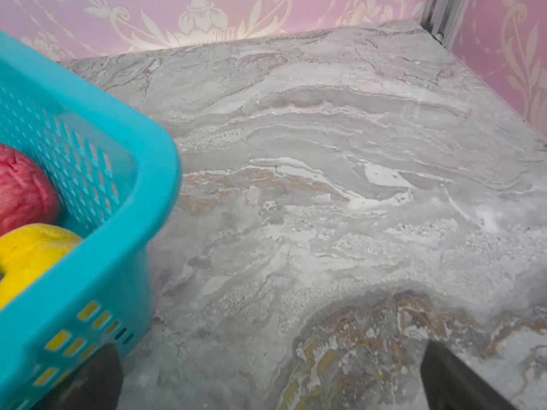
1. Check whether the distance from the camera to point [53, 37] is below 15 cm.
No.
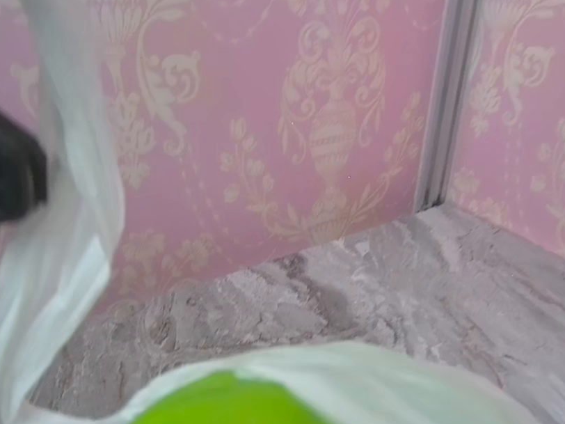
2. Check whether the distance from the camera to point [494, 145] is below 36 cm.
No.
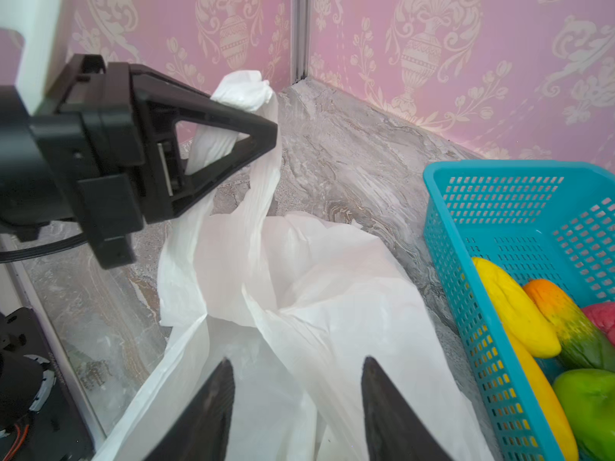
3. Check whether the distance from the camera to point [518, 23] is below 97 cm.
Yes.
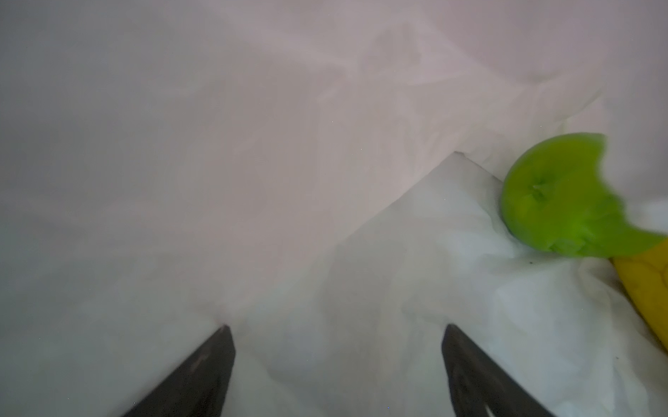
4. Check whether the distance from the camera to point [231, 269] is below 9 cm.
No.
